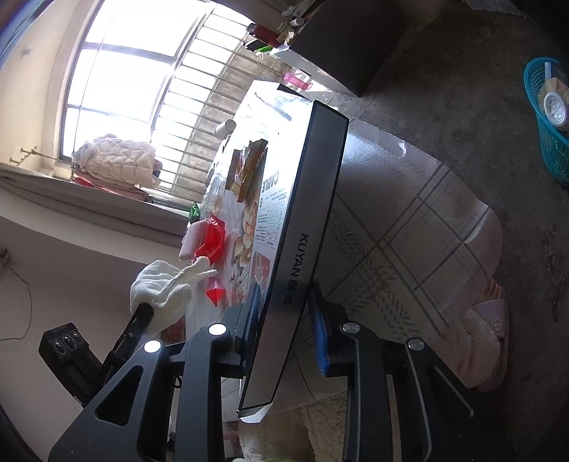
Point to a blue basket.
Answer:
(547, 117)

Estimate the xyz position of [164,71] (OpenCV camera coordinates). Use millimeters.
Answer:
(-1169, -1621, 1473)

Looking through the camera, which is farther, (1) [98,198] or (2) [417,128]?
(1) [98,198]

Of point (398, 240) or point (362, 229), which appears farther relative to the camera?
point (362, 229)

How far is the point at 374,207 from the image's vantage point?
4.95 inches

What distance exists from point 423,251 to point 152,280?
0.881 feet

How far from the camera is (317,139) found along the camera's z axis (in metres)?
0.090

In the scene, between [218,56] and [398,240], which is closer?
[398,240]

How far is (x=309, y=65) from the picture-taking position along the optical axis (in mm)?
719

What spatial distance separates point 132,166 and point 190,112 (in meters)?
0.778

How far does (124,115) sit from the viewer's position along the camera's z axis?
5.306 feet

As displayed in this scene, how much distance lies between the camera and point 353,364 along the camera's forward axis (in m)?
0.068

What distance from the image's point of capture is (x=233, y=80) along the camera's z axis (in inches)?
66.48

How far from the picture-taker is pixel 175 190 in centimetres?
237.7

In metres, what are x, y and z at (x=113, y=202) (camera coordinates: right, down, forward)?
(-1.069, -0.206, 1.072)

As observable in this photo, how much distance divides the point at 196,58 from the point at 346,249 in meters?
2.245

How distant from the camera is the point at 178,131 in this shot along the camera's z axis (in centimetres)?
190.7

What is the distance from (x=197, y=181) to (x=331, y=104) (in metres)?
1.886

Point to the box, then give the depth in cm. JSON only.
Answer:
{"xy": [302, 220], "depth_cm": 9.7}
